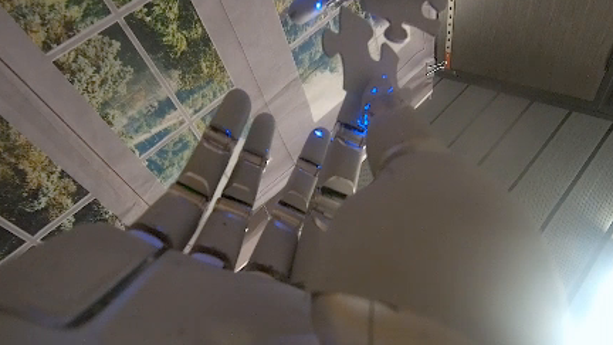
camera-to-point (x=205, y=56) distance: 0.613 m
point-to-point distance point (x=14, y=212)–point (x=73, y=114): 0.178 m
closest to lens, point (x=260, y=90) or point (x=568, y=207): point (x=260, y=90)
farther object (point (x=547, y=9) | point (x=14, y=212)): point (x=547, y=9)
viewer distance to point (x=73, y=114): 0.519 m
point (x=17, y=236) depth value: 0.532 m
